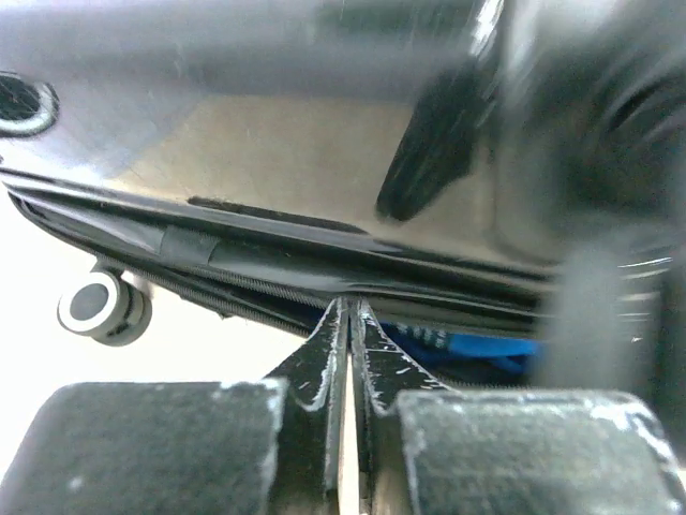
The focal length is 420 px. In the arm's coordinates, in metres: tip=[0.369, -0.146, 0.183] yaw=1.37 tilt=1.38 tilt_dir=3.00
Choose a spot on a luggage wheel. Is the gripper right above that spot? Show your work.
Luggage wheel: at (97, 306)
Where the gripper would land: (421, 397)
Error right in the image ≈ -0.236 m
Error up in the image ≈ 0.066 m
Image right, in the arm's axes = (cos(yaw), sin(yaw)) = (cos(1.37), sin(1.37)) = (0.199, 0.980)
Image up, in the arm's axes = (-sin(yaw), cos(yaw)) = (-0.980, 0.199)
Move = error right × image right + error up × image up = -0.236 × (0.199, 0.980) + 0.066 × (-0.980, 0.199) = (-0.112, -0.218) m
New position = tip + move = (0.369, -0.146) + (-0.112, -0.218) = (0.257, -0.364) m
Length of the move = √((-0.112)² + (-0.218)²) = 0.245 m
Lined up (within 0.02 m)? 0.245 ≥ 0.02, so no
